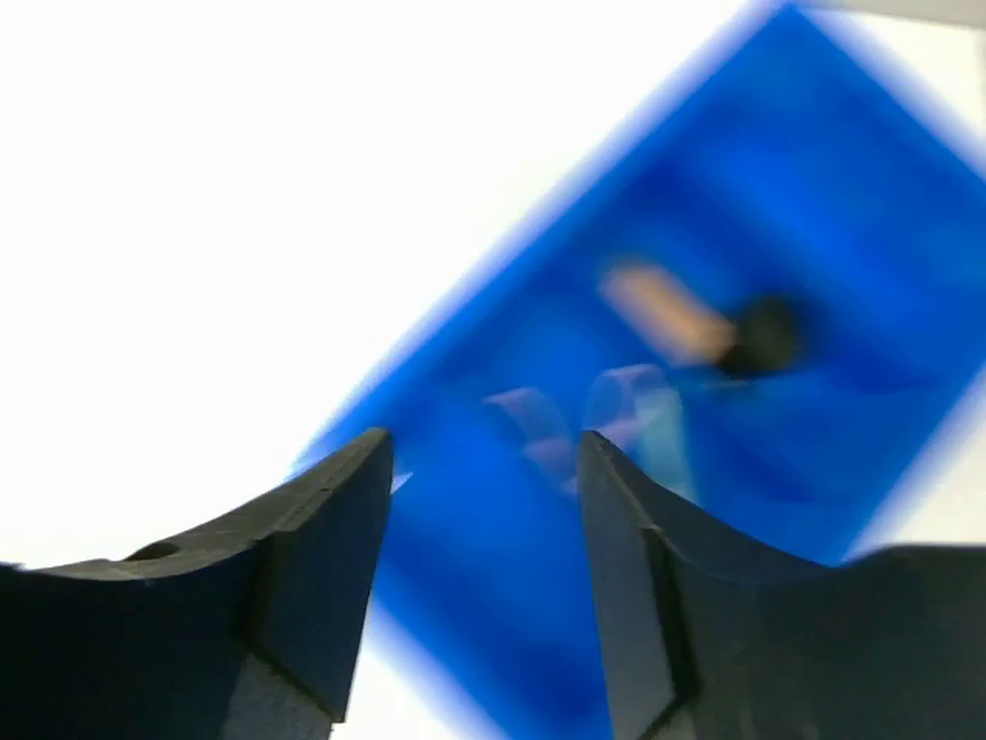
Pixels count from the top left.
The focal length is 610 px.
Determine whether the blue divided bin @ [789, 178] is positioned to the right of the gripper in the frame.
Yes.
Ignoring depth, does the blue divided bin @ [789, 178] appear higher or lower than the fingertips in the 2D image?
Higher.
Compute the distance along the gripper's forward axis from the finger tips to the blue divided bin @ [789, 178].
24.5 cm.
